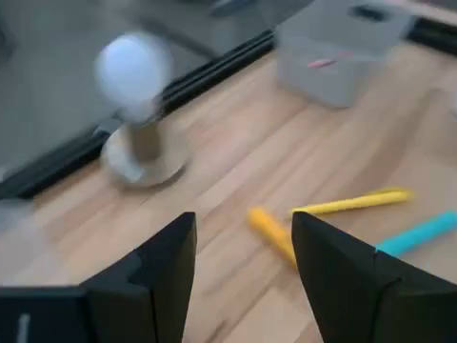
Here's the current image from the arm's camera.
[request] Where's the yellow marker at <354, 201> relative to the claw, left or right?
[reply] right
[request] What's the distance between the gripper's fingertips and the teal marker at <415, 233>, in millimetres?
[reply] 260 millimetres
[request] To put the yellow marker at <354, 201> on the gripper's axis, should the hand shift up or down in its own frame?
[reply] down
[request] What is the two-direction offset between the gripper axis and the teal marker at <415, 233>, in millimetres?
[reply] 179 millimetres right and 99 millimetres down
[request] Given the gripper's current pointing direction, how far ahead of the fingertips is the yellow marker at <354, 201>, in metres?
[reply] 0.201 metres
